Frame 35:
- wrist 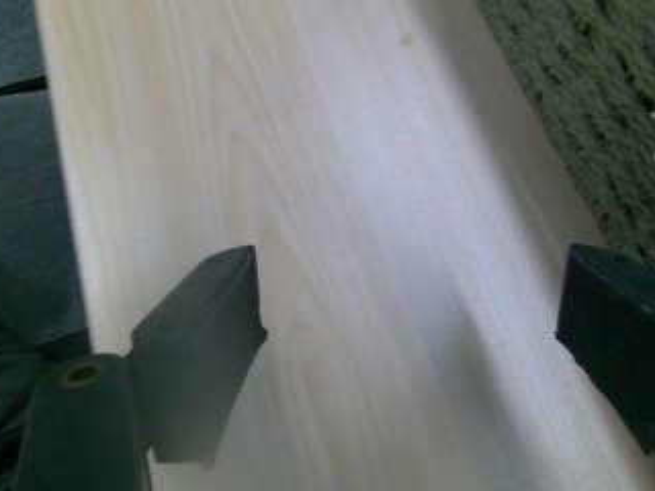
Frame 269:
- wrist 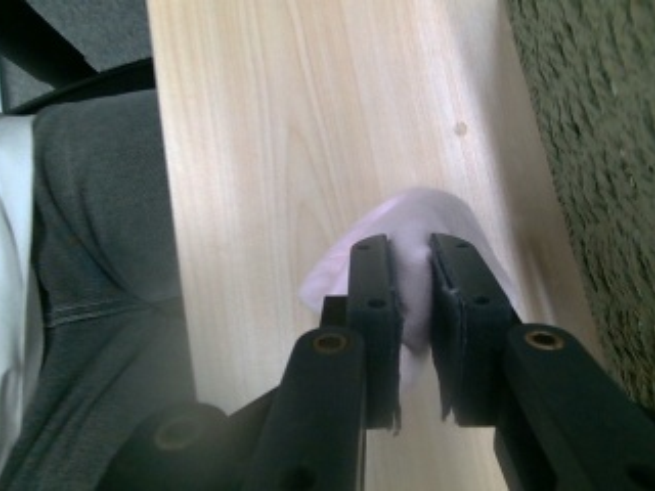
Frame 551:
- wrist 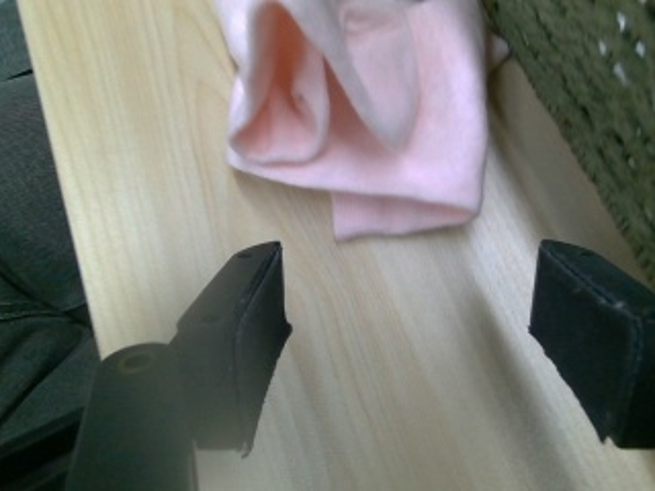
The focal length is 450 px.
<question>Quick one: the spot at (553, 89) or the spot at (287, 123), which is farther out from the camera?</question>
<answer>The spot at (287, 123)</answer>
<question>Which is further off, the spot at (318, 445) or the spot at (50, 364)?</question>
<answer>The spot at (50, 364)</answer>
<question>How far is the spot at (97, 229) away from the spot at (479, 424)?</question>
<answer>Around 16.0 cm</answer>
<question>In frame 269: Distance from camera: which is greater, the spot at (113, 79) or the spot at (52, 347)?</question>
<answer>The spot at (113, 79)</answer>
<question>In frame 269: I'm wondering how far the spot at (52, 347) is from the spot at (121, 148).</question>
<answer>Around 14.8 cm</answer>
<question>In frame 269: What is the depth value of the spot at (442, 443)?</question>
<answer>Around 18.7 cm</answer>
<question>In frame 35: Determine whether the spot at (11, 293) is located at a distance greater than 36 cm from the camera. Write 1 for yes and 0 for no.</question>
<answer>0</answer>
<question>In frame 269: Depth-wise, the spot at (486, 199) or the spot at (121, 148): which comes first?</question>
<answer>The spot at (486, 199)</answer>
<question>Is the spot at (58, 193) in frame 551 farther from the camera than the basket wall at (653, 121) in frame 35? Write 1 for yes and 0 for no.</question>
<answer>1</answer>
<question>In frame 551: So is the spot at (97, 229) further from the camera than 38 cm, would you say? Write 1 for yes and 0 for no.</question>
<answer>0</answer>
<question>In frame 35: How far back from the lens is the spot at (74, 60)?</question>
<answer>Around 20.4 cm</answer>
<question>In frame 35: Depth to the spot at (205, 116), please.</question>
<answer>Around 18.8 cm</answer>
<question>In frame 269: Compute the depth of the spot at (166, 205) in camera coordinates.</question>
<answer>Around 33.6 cm</answer>
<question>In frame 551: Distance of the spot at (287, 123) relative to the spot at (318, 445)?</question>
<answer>Around 11.3 cm</answer>
